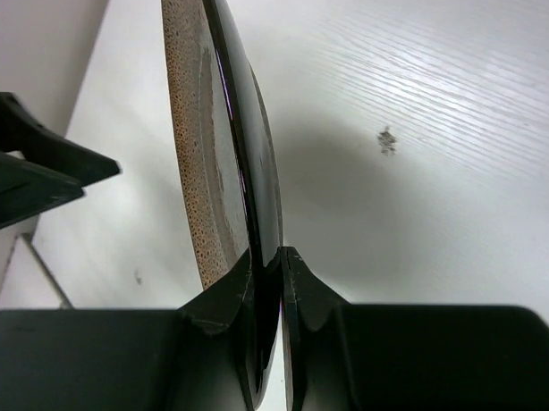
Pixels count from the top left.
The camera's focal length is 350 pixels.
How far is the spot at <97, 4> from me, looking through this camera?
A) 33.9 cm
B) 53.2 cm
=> B)
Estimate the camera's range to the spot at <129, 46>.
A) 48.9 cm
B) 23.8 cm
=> A)
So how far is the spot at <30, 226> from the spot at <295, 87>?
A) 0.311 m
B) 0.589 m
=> B)
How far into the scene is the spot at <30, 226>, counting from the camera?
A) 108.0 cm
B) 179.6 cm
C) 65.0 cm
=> C)
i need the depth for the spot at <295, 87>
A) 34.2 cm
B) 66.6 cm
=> A)
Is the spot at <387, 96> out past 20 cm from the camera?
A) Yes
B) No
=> A)
